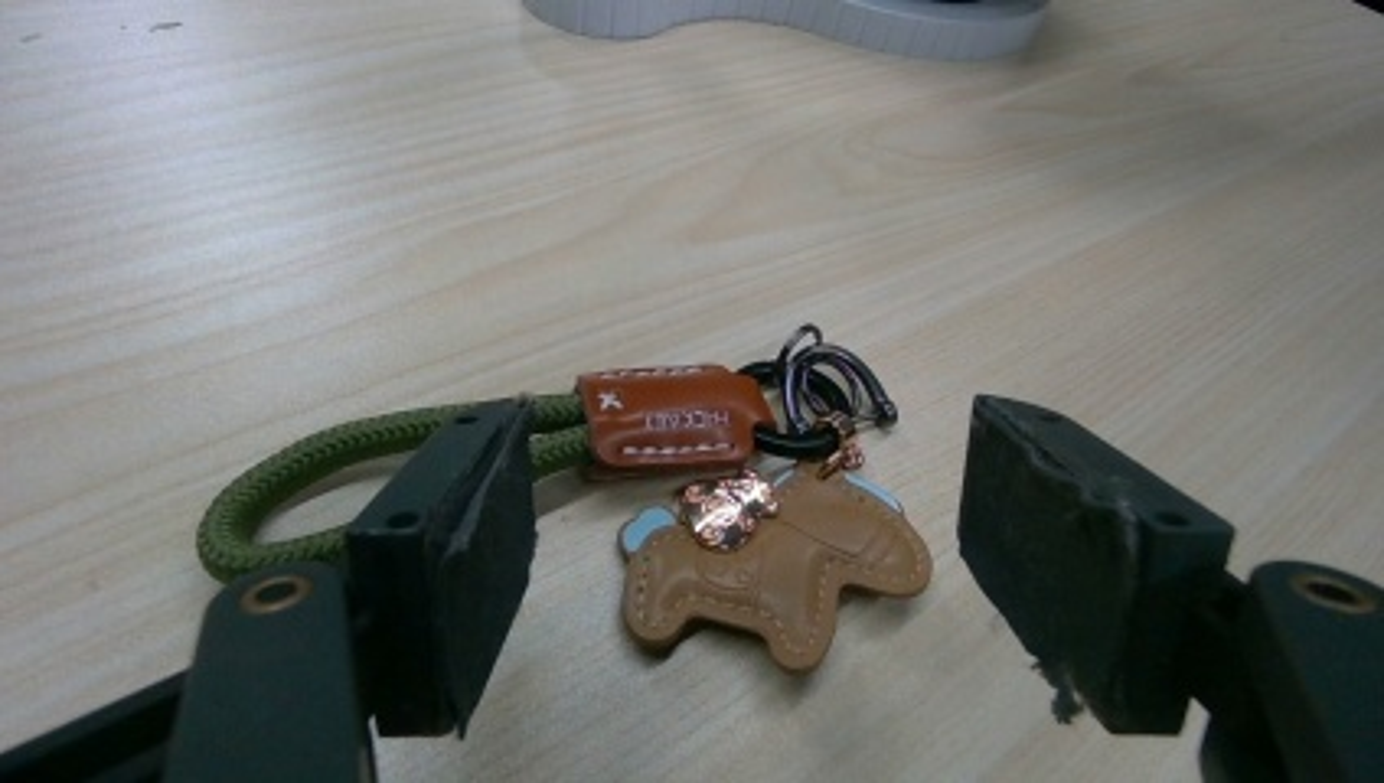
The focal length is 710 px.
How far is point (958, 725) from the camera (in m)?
0.12
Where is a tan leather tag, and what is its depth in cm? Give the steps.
Pixel: (674, 415)
Edge pixels: (587, 424), (767, 413)
Size in pixels = √((767 - 587)² + (424 - 413)²) = 180 px
Physical size ≈ 3.7 cm
Depth = focal length × physical size / size in pixels = 710 × 3.7 / 180 = 14.6 cm
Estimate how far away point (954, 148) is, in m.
0.24
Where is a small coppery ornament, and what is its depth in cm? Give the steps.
Pixel: (723, 504)
Edge pixels: (684, 523), (776, 501)
Size in pixels = √((776 - 684)² + (523 - 501)²) = 95 px
Physical size ≈ 1.8 cm
Depth = focal length × physical size / size in pixels = 710 × 1.8 / 95 = 13.5 cm
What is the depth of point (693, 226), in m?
0.20
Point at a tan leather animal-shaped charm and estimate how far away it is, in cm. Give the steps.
Pixel: (837, 543)
Edge pixels: (629, 619), (916, 534)
Size in pixels = √((916 - 629)² + (619 - 534)²) = 299 px
Physical size ≈ 5.7 cm
Depth = focal length × physical size / size in pixels = 710 × 5.7 / 299 = 13.5 cm
